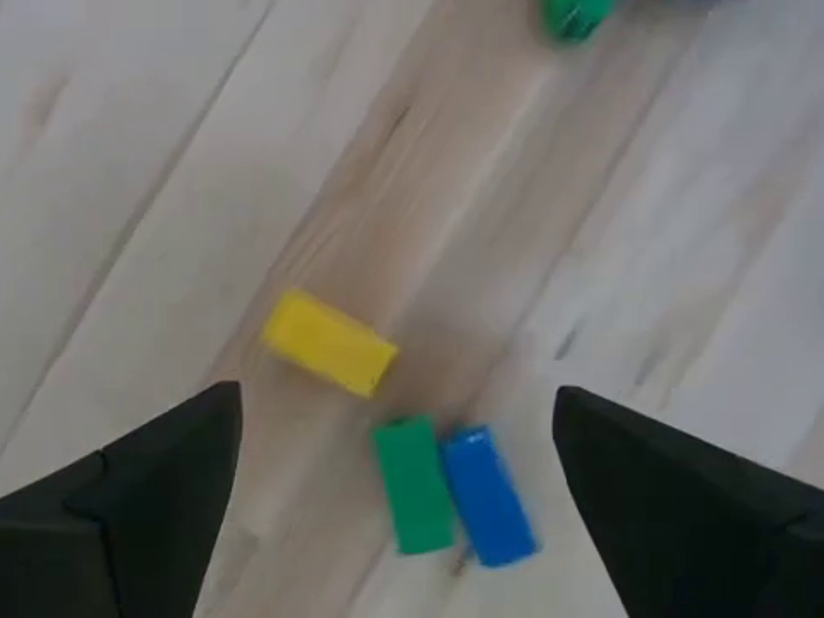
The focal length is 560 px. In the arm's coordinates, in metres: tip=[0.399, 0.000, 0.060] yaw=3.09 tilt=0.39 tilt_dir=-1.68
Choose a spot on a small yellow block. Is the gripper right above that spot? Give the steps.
Small yellow block: at (309, 333)
Going straight down, the gripper lands at: (379, 378)
Error right in the image ≈ -0.020 m
Error up in the image ≈ 0.013 m
Image right, in the arm's axes = (cos(yaw), sin(yaw)) = (cos(3.09), sin(3.09)) = (-0.999, 0.052)
Image up, in the arm's axes = (-sin(yaw), cos(yaw)) = (-0.052, -0.999)
Move = error right × image right + error up × image up = -0.020 × (-0.999, 0.052) + 0.013 × (-0.052, -0.999) = (0.019, -0.014) m
Goal = tip + move = (0.399, 0.000) + (0.019, -0.014) = (0.418, -0.014) m
Distance to move = √(0.019² + (-0.014)²) = 0.024 m
Lined up (within 0.02 m)? 0.024 ≥ 0.02, so no
